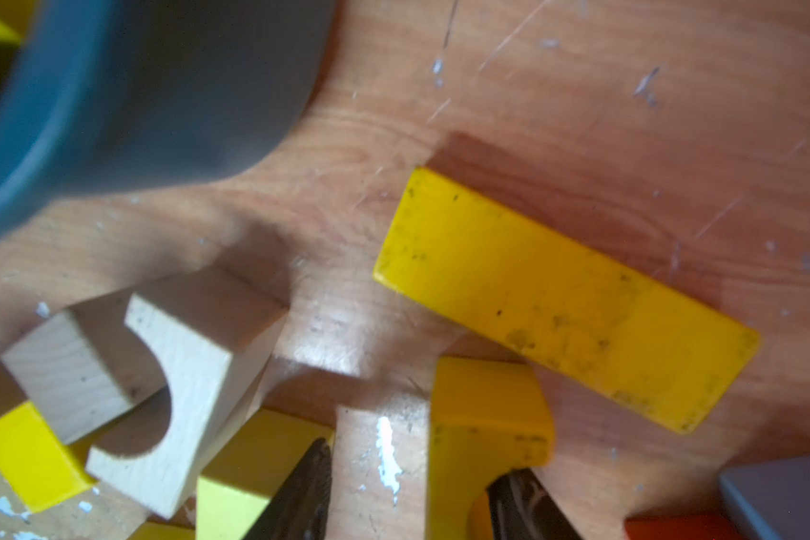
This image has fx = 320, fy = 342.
Is a leftward sweep from the image centre the one that risks meeting the flat yellow bar? -> No
Suppose the flat yellow bar gets bumped leftward in the photo. Does that move it toward the centre? -> Yes
